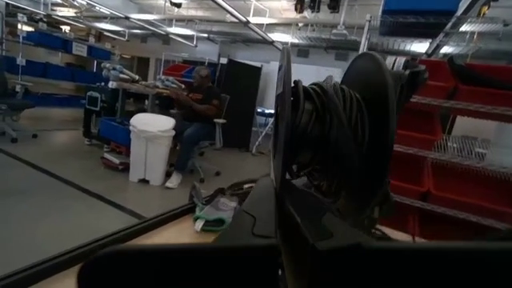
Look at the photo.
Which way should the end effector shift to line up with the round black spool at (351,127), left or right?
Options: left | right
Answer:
right
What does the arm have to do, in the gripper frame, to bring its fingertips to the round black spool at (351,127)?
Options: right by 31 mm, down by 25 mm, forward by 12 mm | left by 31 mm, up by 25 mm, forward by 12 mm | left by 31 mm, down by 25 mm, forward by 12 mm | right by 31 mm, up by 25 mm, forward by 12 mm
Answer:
right by 31 mm, up by 25 mm, forward by 12 mm
